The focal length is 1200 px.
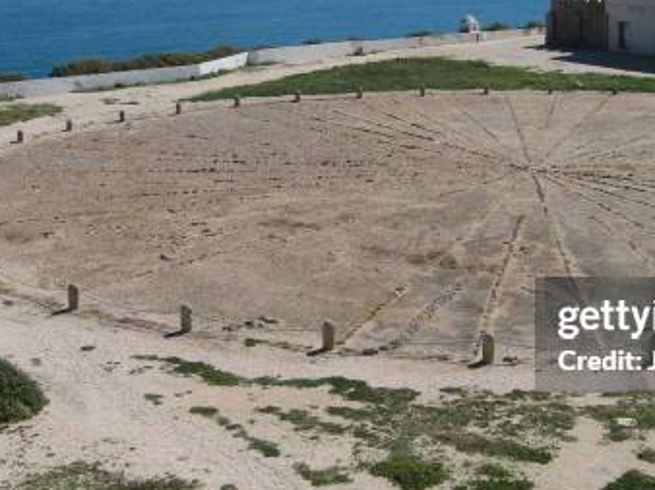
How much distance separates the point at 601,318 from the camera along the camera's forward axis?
78.4 ft

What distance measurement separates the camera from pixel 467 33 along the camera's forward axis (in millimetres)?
71139

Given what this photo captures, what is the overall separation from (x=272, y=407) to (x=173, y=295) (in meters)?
7.18

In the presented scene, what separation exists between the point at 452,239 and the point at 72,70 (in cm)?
3705

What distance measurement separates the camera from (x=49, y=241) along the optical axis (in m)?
31.2

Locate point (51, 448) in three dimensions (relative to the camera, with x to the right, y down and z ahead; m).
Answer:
(-4.15, 3.06, 18.69)

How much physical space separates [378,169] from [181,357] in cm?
1586

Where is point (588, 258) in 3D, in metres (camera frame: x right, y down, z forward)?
(6.12, 0.33, 27.82)

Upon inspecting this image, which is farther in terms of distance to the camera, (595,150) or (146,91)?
(146,91)

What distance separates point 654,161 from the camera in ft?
122

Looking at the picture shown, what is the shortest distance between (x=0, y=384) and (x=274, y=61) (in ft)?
148

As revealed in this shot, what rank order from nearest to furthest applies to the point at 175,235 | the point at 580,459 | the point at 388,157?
1. the point at 580,459
2. the point at 175,235
3. the point at 388,157

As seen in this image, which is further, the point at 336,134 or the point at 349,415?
the point at 336,134

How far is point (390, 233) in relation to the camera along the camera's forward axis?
3051 centimetres

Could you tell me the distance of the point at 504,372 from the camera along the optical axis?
69.9ft

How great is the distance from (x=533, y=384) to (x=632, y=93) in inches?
1221

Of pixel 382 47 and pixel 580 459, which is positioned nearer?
pixel 580 459

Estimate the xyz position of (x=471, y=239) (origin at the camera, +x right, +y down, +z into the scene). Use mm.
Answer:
(3600, -141, 29769)

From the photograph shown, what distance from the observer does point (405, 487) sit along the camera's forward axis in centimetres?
1688

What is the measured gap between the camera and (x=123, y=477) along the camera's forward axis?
17.5 meters

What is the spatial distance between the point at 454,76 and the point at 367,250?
2667 centimetres

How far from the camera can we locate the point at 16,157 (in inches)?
1627

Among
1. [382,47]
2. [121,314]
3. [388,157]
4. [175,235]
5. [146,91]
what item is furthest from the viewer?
[382,47]
